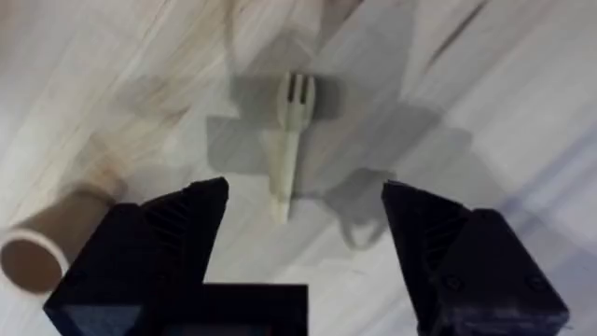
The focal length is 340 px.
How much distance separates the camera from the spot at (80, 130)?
0.259 m.
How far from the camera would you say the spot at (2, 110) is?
0.259 m.
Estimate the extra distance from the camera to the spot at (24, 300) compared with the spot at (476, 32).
0.098 m.
